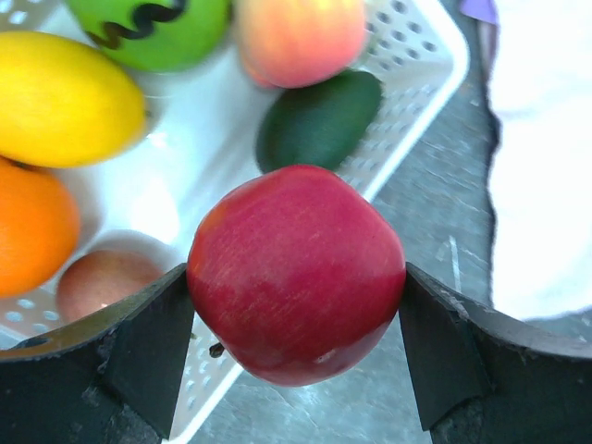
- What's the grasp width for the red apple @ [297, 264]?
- 0.071m.
